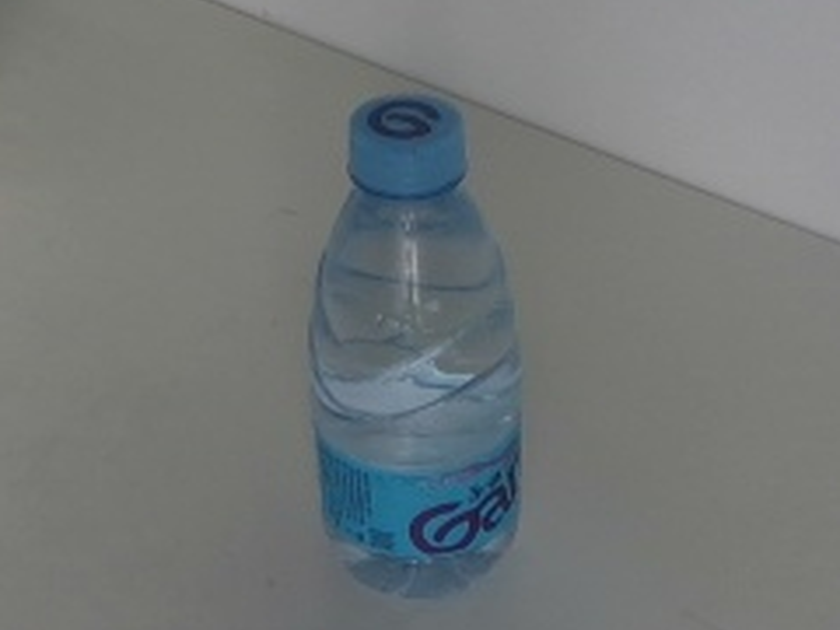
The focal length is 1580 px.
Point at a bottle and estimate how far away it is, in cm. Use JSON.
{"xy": [428, 358], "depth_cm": 44.1}
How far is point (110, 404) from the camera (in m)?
0.587
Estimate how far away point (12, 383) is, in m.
0.595
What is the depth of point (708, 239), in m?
0.659
